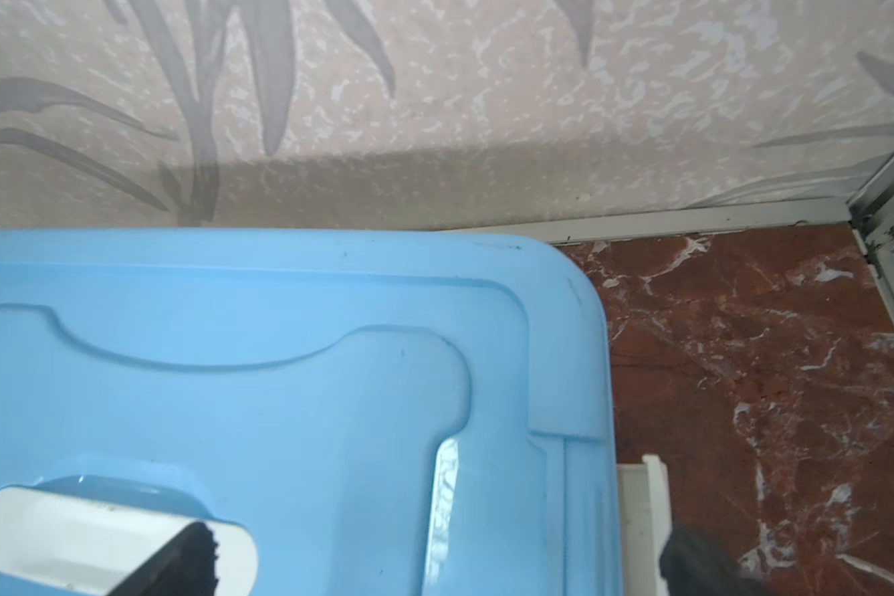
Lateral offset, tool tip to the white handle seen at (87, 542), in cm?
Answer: About 11.6cm to the left, I think.
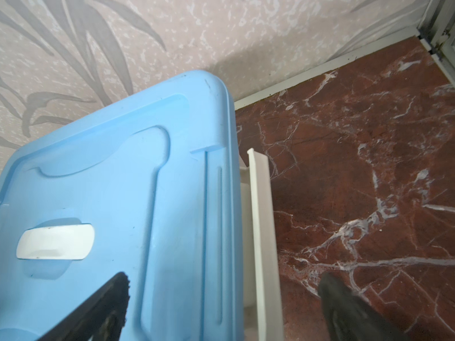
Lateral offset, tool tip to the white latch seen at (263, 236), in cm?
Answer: About 2.3cm to the right, I think.
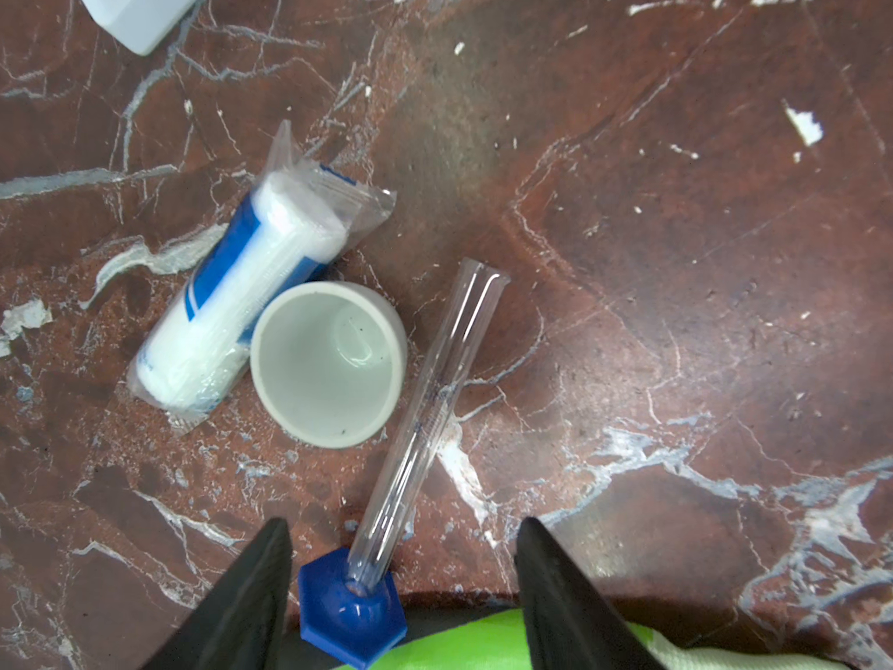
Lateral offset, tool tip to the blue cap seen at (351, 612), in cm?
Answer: About 1.7cm to the left, I think.
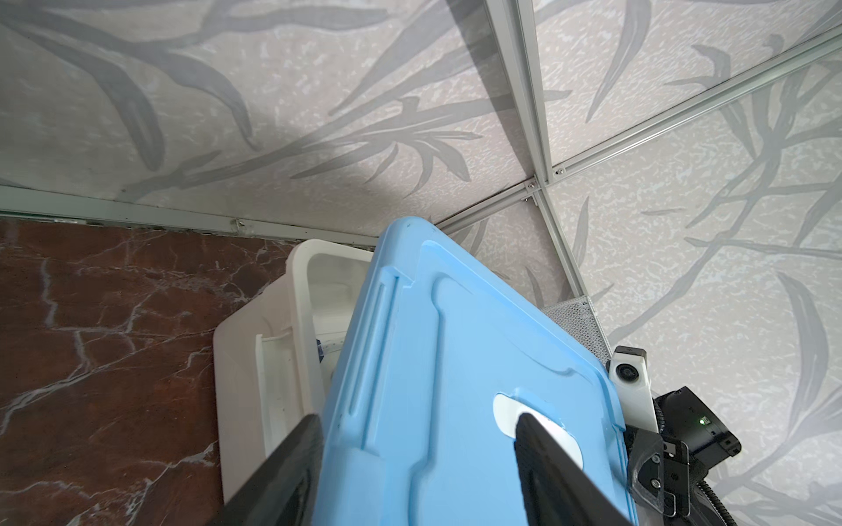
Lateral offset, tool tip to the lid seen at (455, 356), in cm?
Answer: About 2.5cm to the right, I think.
